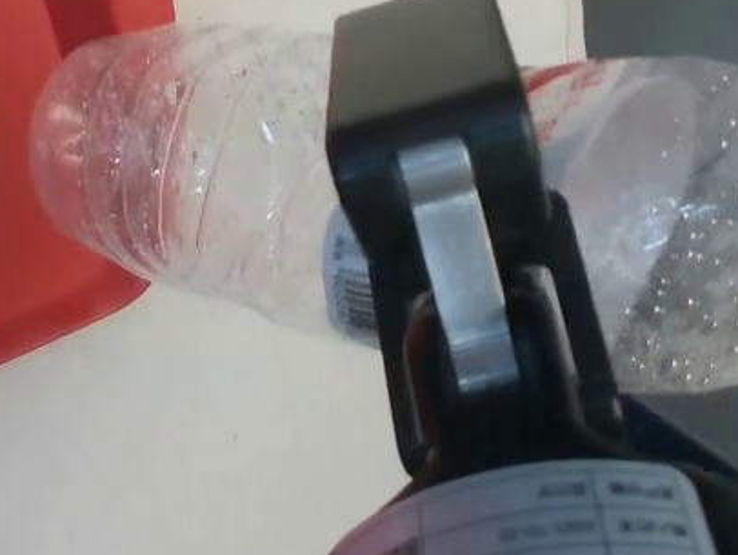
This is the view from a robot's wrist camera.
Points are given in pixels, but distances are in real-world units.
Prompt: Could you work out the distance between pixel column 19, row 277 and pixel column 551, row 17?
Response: Approximately 27.7 centimeters

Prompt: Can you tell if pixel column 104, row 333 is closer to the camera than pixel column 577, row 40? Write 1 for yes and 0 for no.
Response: 1

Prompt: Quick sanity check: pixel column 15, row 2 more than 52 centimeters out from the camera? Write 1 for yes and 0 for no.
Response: 0

